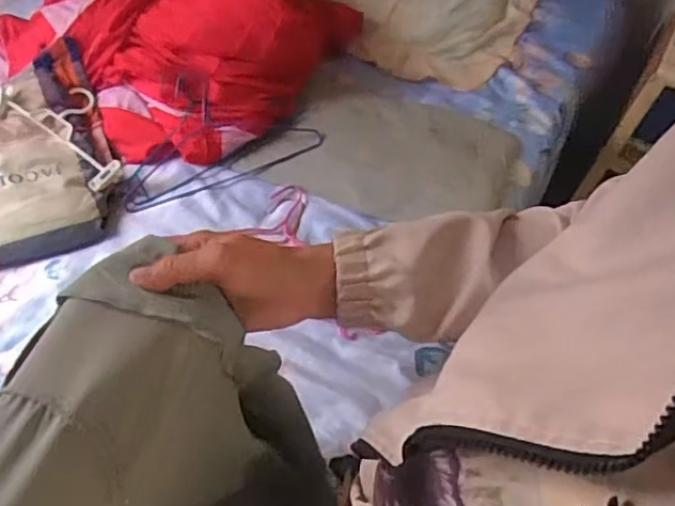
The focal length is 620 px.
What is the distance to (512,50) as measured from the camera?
134.5cm

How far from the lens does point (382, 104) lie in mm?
1200

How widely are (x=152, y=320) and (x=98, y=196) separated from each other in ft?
2.277

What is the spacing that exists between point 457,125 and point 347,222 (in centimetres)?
31.7

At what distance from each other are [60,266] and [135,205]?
0.161 meters

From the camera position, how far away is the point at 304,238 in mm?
1073

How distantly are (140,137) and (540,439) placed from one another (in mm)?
1002

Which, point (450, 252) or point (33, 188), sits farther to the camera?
point (33, 188)

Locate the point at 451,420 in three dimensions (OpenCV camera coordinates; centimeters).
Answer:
(4.7, 6.9, 26.9)

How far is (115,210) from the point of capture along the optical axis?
1026 millimetres

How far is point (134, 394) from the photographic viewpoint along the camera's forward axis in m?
0.373

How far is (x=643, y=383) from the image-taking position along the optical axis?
0.228 meters

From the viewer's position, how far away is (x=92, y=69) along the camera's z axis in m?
1.080

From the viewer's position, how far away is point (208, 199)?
106.7 cm

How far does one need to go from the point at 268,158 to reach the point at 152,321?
74.0 cm

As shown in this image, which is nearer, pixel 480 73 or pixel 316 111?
pixel 316 111

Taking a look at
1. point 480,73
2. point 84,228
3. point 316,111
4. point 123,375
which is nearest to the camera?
point 123,375

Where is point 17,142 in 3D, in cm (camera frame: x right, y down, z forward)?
(-53.7, -18.5, 99.5)

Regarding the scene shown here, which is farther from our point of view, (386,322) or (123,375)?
(386,322)

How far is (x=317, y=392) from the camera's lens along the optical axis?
90.7 cm

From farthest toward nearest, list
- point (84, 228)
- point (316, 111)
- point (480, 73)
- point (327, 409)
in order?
point (480, 73) → point (316, 111) → point (84, 228) → point (327, 409)

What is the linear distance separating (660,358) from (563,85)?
1.199 metres

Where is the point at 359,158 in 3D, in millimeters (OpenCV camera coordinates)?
(39, -175, 1147)
